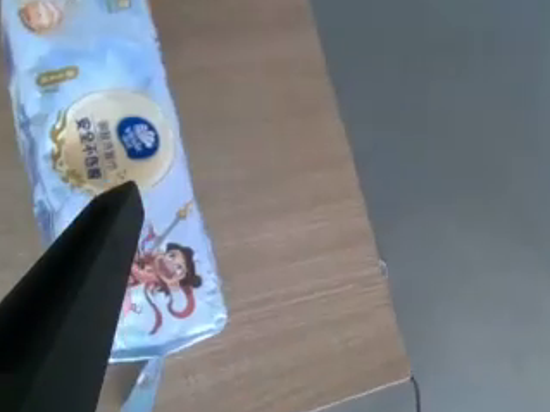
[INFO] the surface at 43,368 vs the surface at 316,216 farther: The surface at 316,216
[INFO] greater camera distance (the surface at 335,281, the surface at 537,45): The surface at 537,45
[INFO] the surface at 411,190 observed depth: 1.30 meters
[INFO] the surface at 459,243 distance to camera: 1.30 meters
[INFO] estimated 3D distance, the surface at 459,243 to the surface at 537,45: 0.60 meters
